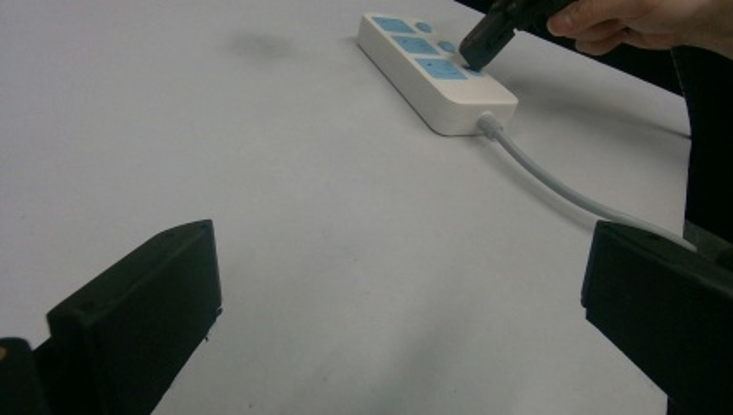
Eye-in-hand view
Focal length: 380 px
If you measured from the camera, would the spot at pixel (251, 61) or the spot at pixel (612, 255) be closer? The spot at pixel (612, 255).
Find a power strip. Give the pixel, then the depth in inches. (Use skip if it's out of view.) (436, 73), 11.3 in
